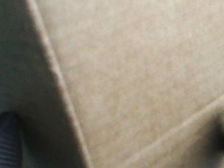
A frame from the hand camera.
The left-right offset of the box at (161,24) with respect to the end effector is 1.2 centimetres to the right.
In the tool frame, the up-or-down offset from the tool line to the box at (161,24) is 4.2 centimetres up.
